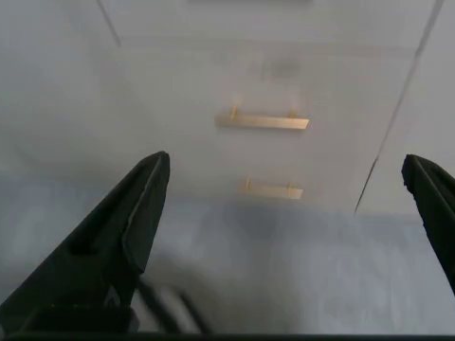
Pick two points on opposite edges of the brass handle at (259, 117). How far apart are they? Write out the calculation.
True size: about 14.9 cm
Edge pixels: (224, 115), (308, 120)
Size in the image = sqrt((308 - 224)^2 + (120 - 115)^2) = 84 px
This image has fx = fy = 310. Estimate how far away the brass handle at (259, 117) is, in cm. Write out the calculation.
Distance = focal length * true size / size in the image = 310 * 14.9 / 84 = 55.0 cm
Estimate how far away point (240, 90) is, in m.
0.494
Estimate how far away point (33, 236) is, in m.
0.847
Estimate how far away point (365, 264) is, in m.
0.747
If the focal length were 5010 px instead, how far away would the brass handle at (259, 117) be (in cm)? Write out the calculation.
Distance = focal length * true size / size in the image = 5010 * 14.9 / 84 = 888.7 cm
